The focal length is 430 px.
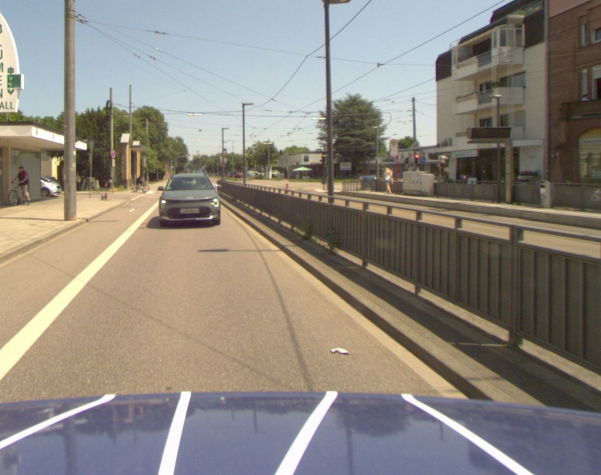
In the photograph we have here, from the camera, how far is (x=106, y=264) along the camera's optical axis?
25.0 feet

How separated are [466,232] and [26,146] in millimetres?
19739

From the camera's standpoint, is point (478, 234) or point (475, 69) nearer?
point (478, 234)

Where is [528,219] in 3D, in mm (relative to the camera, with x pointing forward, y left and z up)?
(17130, -7169, 792)

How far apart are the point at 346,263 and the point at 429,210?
15.3 m

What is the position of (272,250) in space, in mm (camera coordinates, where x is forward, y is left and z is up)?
(9380, 724, -246)

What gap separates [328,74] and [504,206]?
592 inches

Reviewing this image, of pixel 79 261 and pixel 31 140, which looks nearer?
pixel 79 261

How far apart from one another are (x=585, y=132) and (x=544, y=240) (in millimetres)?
18608

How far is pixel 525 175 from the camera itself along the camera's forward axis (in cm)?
3422

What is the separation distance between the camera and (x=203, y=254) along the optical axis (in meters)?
8.89

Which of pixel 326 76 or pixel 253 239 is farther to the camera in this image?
pixel 253 239

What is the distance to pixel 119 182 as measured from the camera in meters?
35.2

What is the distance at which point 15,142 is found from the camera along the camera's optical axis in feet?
56.0

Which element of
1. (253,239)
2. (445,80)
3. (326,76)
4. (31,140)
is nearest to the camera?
(326,76)

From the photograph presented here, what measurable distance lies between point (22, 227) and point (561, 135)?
32.1 metres

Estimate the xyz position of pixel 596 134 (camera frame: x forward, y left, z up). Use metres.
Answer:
(28.60, -15.52, 6.06)

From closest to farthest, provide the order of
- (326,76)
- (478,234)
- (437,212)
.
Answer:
(326,76) → (478,234) → (437,212)

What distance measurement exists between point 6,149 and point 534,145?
32623 mm

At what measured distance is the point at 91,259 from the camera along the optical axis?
26.3 feet

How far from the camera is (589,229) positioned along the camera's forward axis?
15087 millimetres

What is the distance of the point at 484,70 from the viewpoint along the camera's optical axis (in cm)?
3480

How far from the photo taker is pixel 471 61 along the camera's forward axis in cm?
3571
